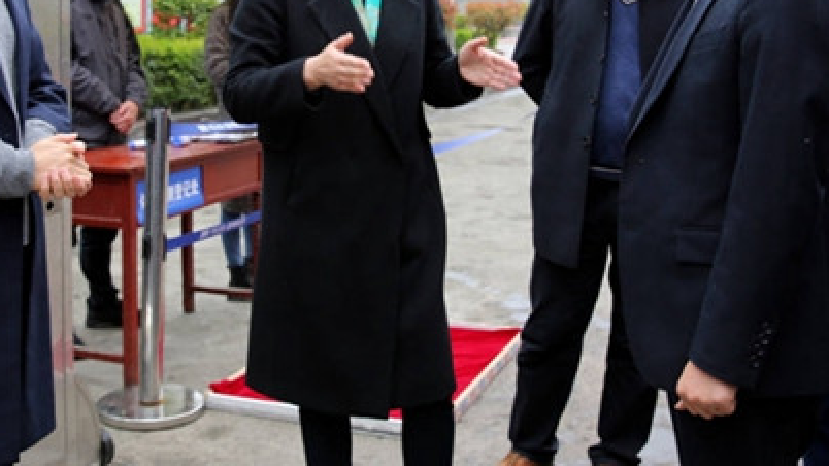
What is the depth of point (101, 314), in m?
4.664
